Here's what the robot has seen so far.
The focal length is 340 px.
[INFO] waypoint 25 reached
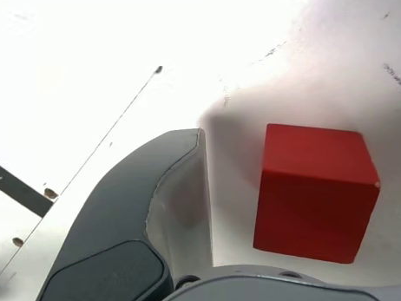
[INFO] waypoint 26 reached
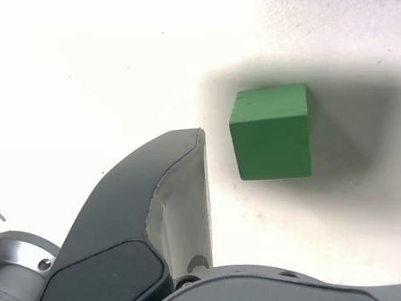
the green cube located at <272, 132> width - 1.6 inches.
